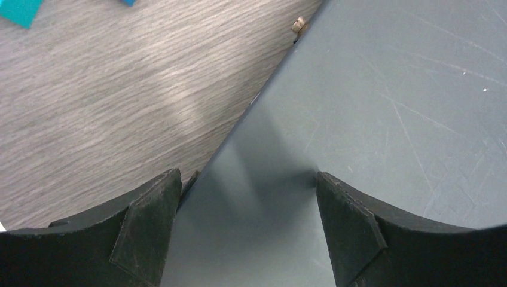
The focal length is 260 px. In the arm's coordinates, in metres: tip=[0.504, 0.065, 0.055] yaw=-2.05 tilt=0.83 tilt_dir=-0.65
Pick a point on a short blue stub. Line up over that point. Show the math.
Short blue stub: pixel (23, 13)
Where the gripper would land: (249, 176)
Gap right in the picture ≈ -0.129 m
Gap up in the picture ≈ 0.095 m
Picture right, in the arm's axes = (cos(yaw), sin(yaw)) = (cos(-2.05), sin(-2.05)) = (-0.461, -0.887)
Picture up, in the arm's axes = (-sin(yaw), cos(yaw)) = (0.887, -0.461)
Move = gap right * picture right + gap up * picture up = -0.129 * (-0.461, -0.887) + 0.095 * (0.887, -0.461) = (0.144, 0.071) m
Goal = tip + move = (0.504, 0.065) + (0.144, 0.071) = (0.648, 0.136) m
Length of the move = sqrt(0.144^2 + 0.071^2) = 0.161 m
Lined up before the move (within 0.02 m)? 0.161 >= 0.02, so no
